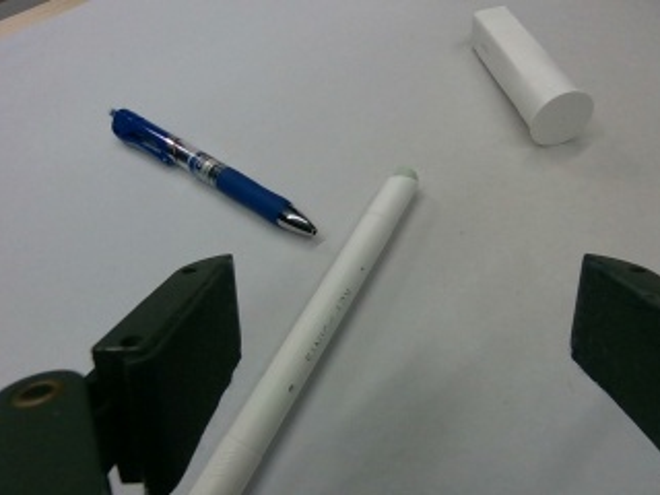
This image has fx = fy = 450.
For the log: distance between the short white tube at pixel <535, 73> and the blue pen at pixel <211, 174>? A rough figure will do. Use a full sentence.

Measured in 3D, the distance from the short white tube at pixel <535, 73> to the blue pen at pixel <211, 174> is 15 cm.

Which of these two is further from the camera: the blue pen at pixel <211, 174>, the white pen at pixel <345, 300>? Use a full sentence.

Given the blue pen at pixel <211, 174> and the white pen at pixel <345, 300>, the farther one from the lens is the blue pen.

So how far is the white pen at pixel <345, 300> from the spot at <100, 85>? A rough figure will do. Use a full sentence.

The distance from the white pen at pixel <345, 300> to the spot at <100, 85> is 23 cm.

